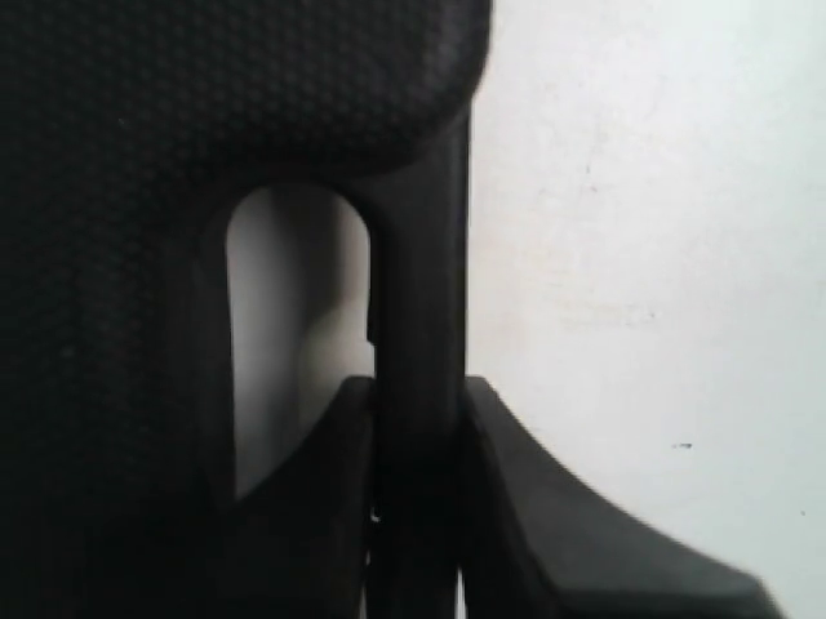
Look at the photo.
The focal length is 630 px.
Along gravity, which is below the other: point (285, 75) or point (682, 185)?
It's point (682, 185).
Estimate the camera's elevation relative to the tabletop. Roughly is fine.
The camera is at 13 cm.
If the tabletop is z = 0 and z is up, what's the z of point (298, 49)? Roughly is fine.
Its height is 5 cm.
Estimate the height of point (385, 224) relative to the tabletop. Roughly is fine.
Its height is 4 cm.
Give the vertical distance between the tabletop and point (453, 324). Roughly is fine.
It's 4 cm up.
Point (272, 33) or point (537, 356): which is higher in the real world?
Point (272, 33) is higher.
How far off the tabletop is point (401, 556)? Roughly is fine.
It's 4 cm up.
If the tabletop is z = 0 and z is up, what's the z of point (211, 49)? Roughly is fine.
Its height is 5 cm.
